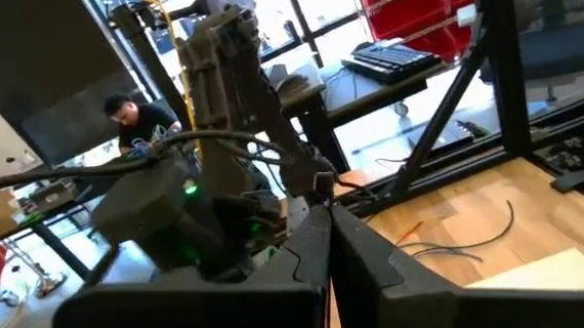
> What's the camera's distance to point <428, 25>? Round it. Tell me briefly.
8 ft from the camera.
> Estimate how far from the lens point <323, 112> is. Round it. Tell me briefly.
I'd estimate 3 ft.
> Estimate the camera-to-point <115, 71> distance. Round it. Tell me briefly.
Point <115, 71> sits about 10 ft away.
